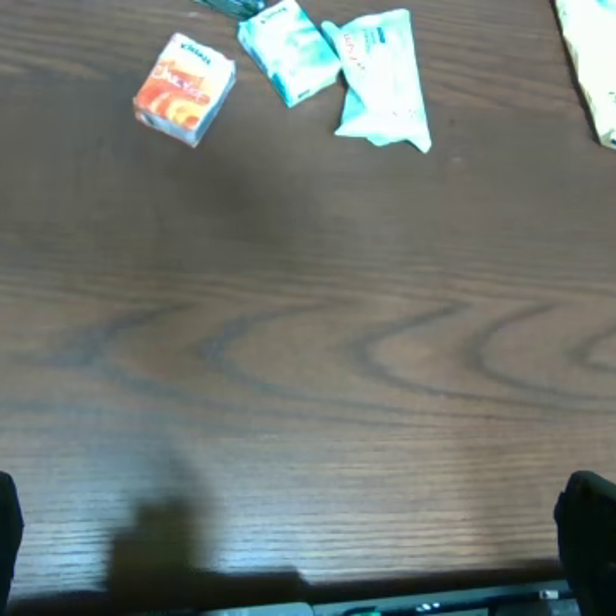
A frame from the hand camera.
Operator: the orange box at x=194, y=76, width
A. 2 in
B. 1 in
Robot: A
